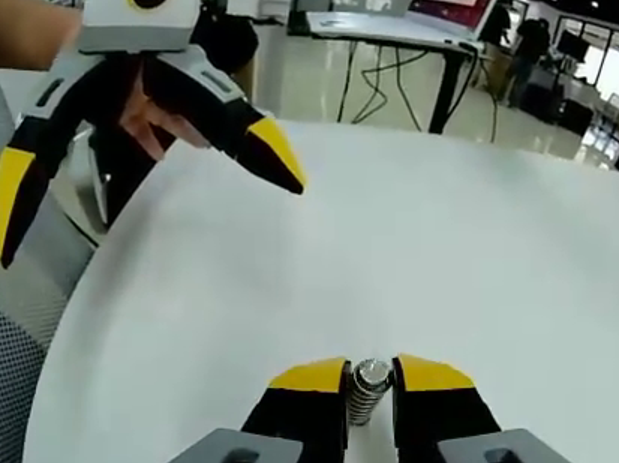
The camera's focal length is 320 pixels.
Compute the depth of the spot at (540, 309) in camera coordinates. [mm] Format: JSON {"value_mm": 192}
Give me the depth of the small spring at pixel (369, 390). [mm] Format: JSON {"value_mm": 109}
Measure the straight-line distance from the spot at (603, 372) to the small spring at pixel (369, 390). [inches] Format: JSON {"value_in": 7.7}
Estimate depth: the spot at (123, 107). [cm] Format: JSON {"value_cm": 18.2}
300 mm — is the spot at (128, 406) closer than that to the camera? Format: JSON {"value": true}
